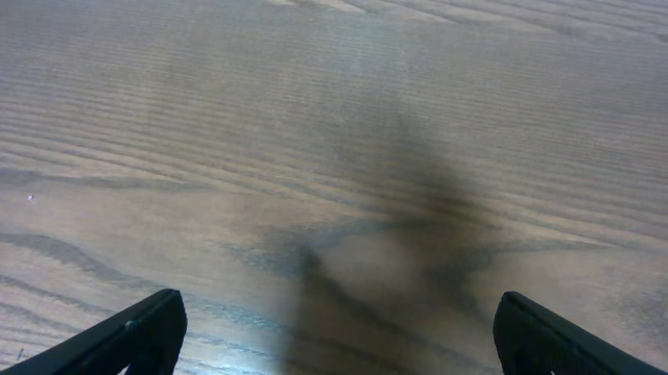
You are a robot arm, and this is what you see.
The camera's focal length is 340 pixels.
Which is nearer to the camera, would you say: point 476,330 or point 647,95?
point 476,330
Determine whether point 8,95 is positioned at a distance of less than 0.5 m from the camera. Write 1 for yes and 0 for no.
1
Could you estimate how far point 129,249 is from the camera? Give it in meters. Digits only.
0.202
